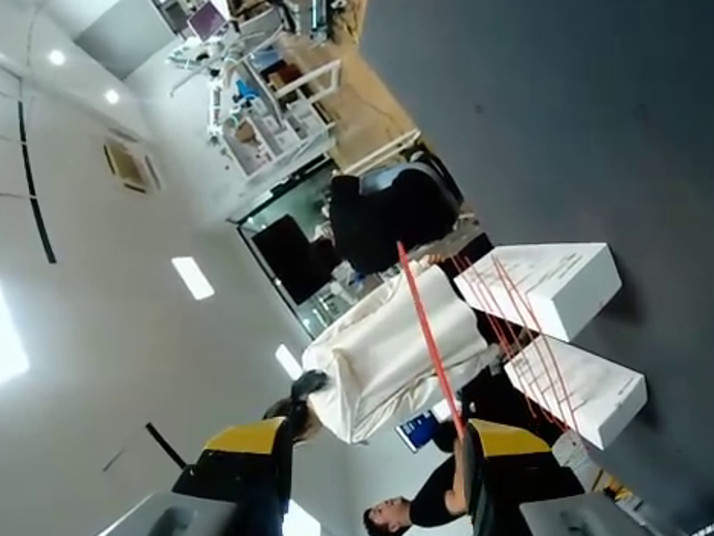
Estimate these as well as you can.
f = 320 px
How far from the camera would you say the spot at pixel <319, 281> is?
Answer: 7.8 ft
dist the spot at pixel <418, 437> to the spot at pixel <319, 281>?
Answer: 5.2 ft
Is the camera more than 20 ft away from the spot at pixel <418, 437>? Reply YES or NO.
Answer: NO
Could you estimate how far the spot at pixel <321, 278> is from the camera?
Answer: 7.8 ft
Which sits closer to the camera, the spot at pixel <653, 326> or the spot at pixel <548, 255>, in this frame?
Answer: The spot at pixel <653, 326>
